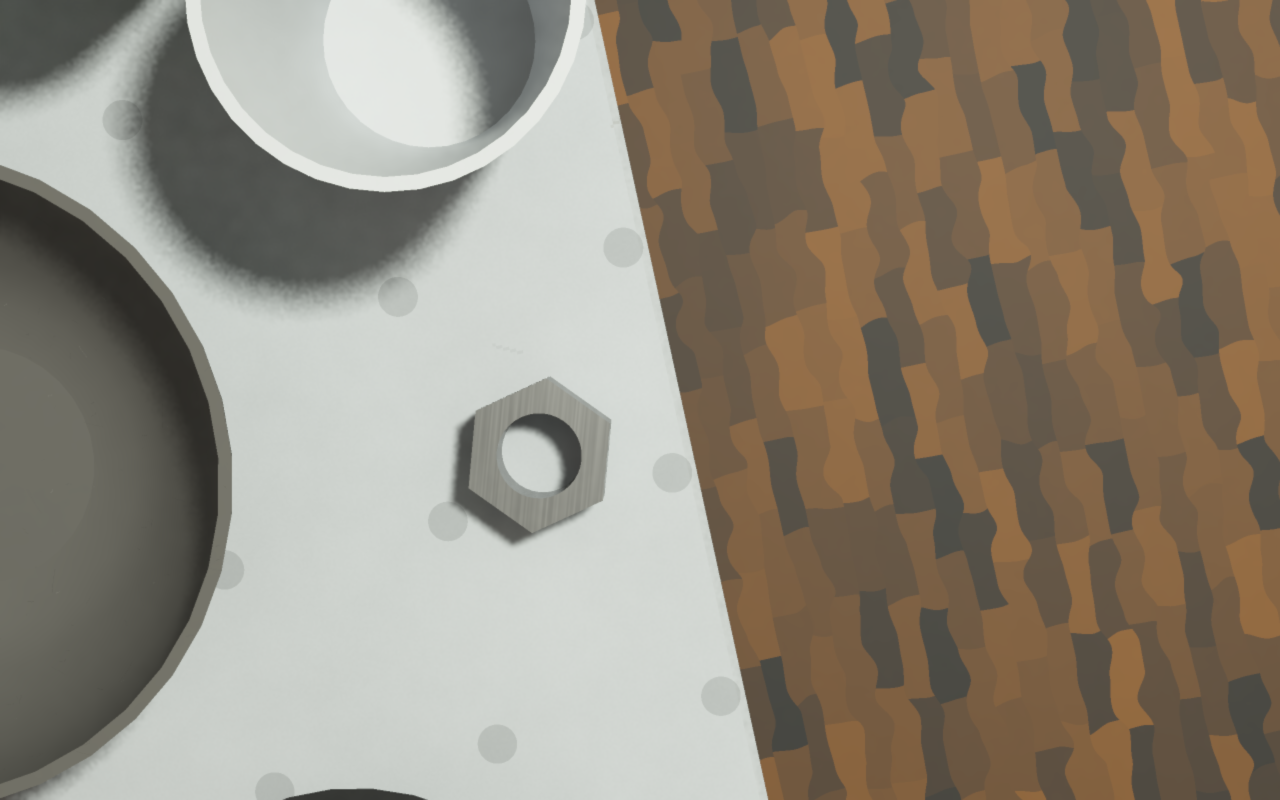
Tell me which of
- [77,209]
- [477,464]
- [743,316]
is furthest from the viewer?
[743,316]

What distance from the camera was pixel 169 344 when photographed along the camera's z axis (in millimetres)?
483

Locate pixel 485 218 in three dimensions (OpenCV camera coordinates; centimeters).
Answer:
(-3.8, -4.4, 51.0)

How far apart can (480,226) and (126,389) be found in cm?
9.4

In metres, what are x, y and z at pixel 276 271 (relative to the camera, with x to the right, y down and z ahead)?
(-0.089, -0.031, 0.511)

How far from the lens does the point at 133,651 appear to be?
48.7 cm

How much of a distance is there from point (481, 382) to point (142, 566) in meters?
0.093

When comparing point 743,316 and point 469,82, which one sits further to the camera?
point 743,316

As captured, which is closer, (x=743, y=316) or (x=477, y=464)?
(x=477, y=464)

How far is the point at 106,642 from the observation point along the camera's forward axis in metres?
0.496

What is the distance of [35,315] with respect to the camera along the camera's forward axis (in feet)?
1.660

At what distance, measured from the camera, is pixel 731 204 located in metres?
1.277

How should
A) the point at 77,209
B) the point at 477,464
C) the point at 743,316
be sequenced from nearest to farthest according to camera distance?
the point at 77,209 → the point at 477,464 → the point at 743,316

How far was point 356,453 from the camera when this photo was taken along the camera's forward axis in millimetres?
513

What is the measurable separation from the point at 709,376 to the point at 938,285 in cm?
15.1

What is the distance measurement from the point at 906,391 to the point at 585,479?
31.70 inches

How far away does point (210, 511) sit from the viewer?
47.8 cm

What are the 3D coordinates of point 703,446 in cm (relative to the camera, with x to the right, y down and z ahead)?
(3.9, 2.9, 128.3)

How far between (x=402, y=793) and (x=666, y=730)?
0.219 ft

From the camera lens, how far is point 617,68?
1.274m

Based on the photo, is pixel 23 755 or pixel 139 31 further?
pixel 139 31

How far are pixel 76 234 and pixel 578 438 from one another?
0.125 meters

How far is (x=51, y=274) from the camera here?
0.496 meters
